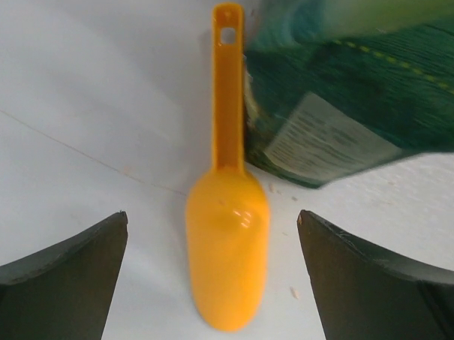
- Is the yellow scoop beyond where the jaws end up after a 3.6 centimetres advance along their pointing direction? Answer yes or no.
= No
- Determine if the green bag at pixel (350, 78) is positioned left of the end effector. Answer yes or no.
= No
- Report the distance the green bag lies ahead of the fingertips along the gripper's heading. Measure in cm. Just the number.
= 1.2
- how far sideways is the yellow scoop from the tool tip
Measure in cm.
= right: 0.8
